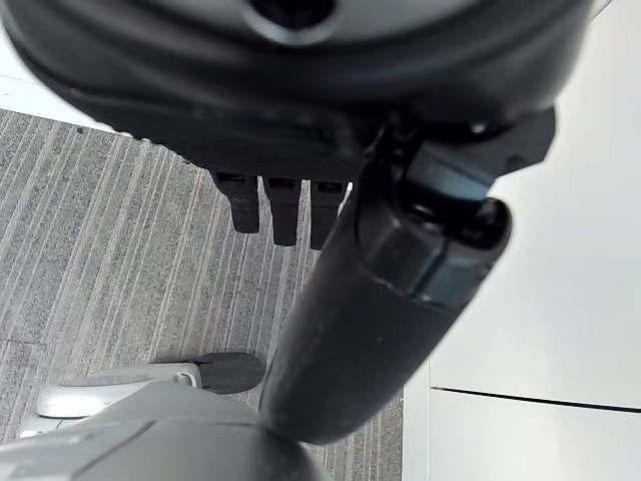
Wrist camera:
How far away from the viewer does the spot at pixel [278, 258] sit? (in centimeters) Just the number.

64.6

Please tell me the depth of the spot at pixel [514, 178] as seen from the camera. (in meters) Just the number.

0.422

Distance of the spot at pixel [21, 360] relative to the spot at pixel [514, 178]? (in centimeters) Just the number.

80.7

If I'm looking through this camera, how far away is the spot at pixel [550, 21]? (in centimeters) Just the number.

3.8

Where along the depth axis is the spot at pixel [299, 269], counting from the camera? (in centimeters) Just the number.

65.1

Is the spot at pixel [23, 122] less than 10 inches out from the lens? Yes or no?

No.

